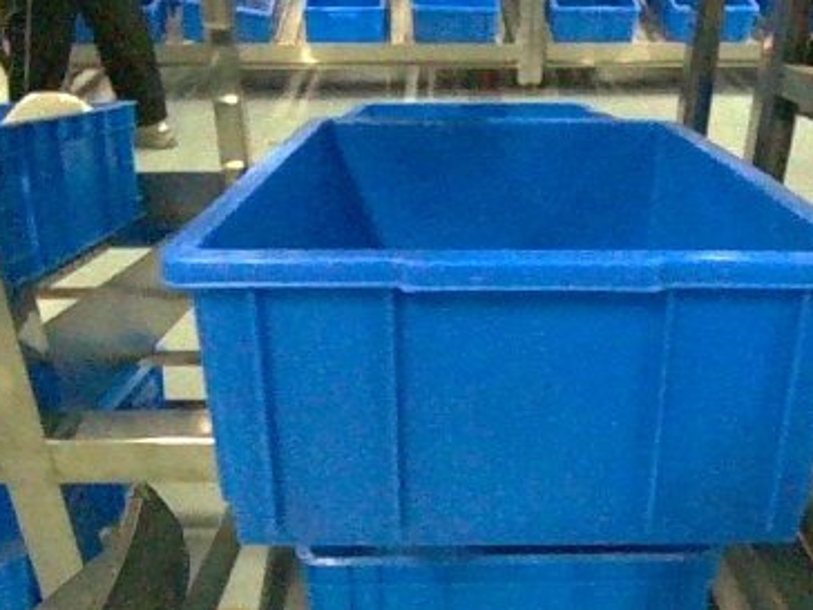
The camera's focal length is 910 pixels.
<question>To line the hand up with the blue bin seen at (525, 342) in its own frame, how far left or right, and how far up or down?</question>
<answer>Right: 1.1 cm, then down: 16.7 cm.</answer>
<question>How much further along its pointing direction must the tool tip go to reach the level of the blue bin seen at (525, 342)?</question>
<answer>32.1 cm.</answer>
